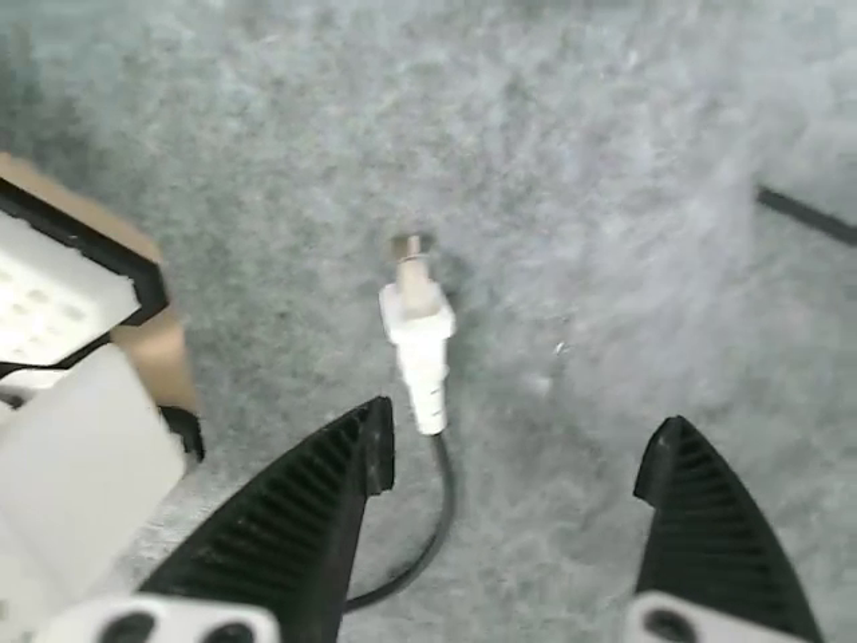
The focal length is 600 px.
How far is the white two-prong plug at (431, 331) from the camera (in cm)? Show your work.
True span: about 1.6 cm
Opposite edges: (394, 344), (454, 324)
Span in pixels = sqrt((454 - 394)^2 + (344 - 324)^2) = 63 px
Distance from the camera = focal length * true span / span in pixels = 600 * 1.6 / 63 = 15.2 cm
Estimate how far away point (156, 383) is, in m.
0.189
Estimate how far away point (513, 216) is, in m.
0.140
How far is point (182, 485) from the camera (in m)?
0.209
